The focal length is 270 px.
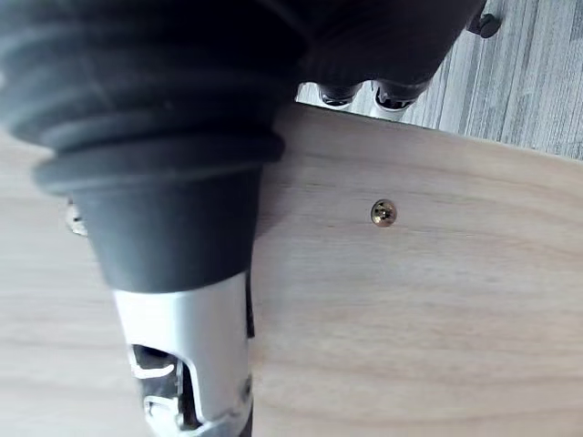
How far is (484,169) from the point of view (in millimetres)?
111

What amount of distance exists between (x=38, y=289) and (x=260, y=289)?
8.1cm

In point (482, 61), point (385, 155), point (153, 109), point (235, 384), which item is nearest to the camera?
point (153, 109)

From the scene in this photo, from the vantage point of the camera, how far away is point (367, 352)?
0.109 meters

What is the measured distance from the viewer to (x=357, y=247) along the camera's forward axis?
104 mm

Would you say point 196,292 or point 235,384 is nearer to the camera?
point 196,292

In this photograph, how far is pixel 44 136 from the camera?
0.190 ft

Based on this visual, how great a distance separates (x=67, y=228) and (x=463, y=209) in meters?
0.145

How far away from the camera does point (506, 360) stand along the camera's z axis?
11.9 centimetres

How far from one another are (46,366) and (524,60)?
1.045 meters

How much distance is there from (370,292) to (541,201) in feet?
0.281

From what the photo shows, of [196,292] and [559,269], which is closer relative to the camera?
[196,292]

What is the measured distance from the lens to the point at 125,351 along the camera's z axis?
0.094 metres

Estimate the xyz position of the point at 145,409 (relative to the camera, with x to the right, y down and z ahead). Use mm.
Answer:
(-37, 48, 72)

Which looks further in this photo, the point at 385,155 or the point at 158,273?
the point at 385,155

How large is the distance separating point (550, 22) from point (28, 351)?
3.483ft

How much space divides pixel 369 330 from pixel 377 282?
0.063ft

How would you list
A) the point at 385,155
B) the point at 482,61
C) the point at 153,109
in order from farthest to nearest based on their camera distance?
the point at 482,61, the point at 385,155, the point at 153,109

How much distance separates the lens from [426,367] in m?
0.113

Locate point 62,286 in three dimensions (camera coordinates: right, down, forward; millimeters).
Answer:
(-75, 19, 93)

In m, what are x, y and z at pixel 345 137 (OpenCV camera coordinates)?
(0.023, -0.035, 0.104)

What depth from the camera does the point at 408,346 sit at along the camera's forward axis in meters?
0.111

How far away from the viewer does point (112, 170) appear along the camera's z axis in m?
0.054
